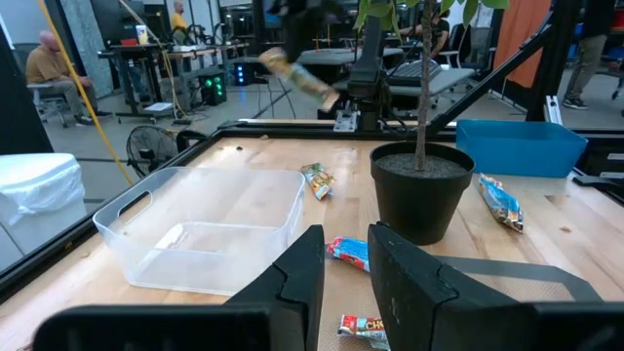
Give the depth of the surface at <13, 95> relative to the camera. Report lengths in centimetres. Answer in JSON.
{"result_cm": 193.9}
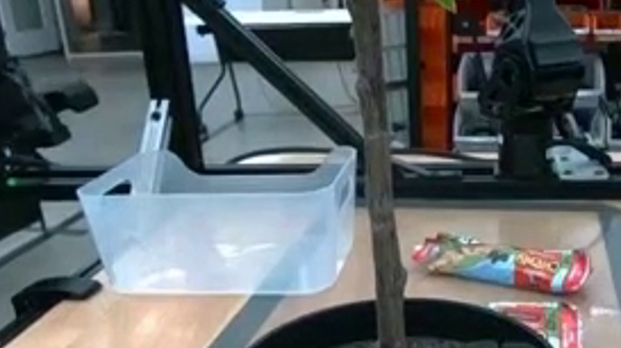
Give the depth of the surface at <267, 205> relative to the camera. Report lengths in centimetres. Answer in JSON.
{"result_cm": 56.0}
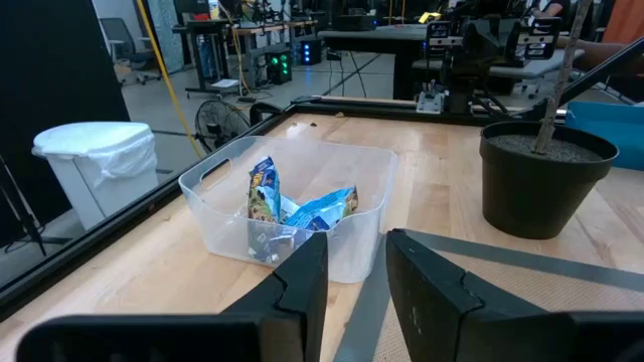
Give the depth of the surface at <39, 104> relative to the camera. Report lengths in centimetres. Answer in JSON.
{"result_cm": 184.3}
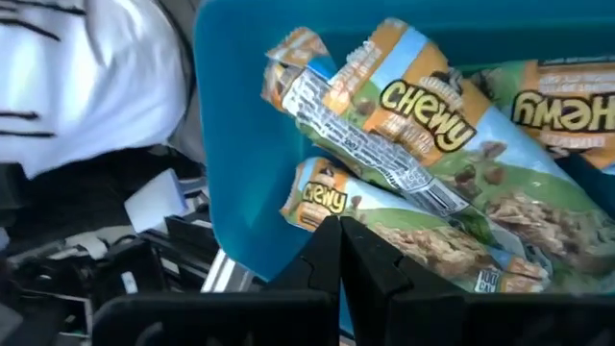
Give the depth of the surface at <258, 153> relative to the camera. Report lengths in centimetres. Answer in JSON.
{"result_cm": 18.3}
